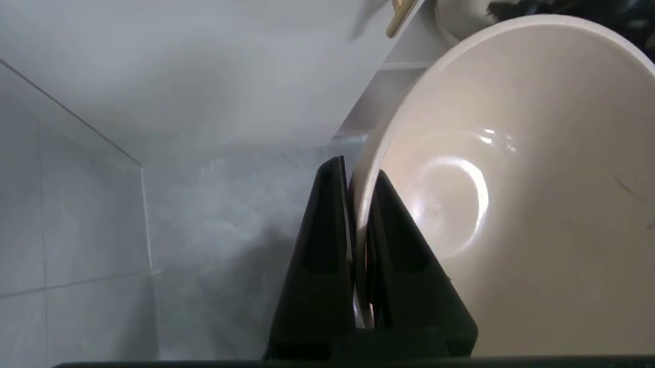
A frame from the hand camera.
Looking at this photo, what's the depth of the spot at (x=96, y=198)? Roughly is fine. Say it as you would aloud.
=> Fifty-three centimetres
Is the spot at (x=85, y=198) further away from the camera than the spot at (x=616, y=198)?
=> Yep
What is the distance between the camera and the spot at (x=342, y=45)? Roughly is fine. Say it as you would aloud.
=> Thirty-eight centimetres
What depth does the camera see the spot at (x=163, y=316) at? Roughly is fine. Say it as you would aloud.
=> Seventy-four centimetres
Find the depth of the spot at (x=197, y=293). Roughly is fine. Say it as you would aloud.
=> Seventy-six centimetres
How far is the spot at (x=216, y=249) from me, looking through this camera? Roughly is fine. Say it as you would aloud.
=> Seventy-eight centimetres
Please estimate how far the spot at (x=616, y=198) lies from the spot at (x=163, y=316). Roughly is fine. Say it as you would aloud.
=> Eighty-three centimetres
